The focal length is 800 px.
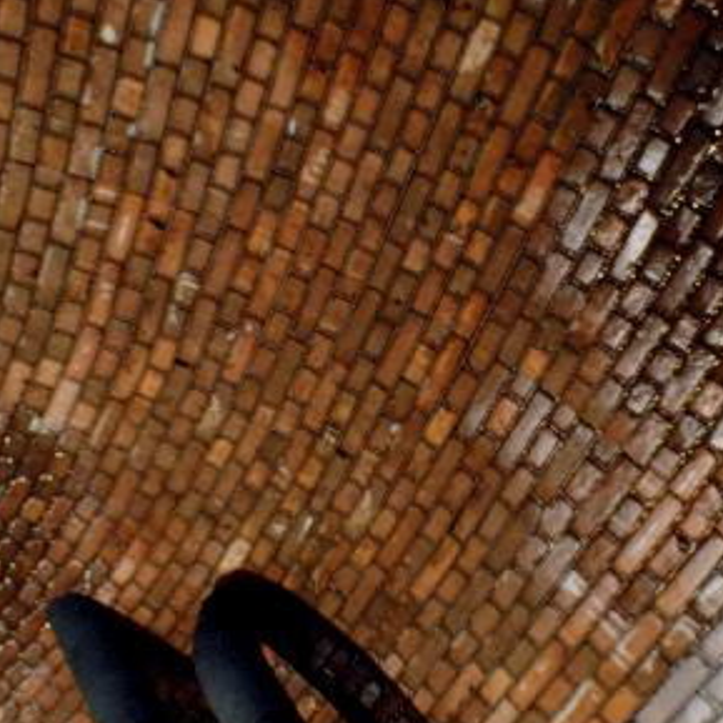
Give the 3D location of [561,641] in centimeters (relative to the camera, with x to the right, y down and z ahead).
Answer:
(74, 103, 292)

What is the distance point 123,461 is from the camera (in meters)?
3.50

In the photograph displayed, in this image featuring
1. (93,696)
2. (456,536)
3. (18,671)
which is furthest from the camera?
(18,671)

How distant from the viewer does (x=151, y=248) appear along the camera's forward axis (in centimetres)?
303

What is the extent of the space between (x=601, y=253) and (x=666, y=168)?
0.34m

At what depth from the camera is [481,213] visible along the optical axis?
2.73m

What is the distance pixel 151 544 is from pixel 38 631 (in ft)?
2.29

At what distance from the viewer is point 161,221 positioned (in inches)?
117

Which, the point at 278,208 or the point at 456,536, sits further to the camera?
the point at 456,536

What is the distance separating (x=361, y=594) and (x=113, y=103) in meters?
2.15

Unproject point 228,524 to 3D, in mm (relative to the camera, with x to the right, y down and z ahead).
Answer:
(-568, 709, 3563)

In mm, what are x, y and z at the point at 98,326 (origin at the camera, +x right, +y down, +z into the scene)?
(-1010, -139, 3190)

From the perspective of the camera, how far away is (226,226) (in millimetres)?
2982

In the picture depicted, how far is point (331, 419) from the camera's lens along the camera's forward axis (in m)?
3.26

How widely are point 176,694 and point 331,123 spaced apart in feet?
8.89

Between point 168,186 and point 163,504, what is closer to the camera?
point 168,186

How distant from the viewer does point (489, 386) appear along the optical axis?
293 centimetres

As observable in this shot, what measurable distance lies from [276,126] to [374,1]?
529 millimetres

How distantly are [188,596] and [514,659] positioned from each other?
151 centimetres

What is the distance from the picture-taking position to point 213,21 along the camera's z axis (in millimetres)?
2601

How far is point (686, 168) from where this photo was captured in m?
2.36

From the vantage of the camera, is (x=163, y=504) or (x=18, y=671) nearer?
(x=163, y=504)

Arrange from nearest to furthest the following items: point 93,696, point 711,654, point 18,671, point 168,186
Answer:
1. point 711,654
2. point 168,186
3. point 93,696
4. point 18,671
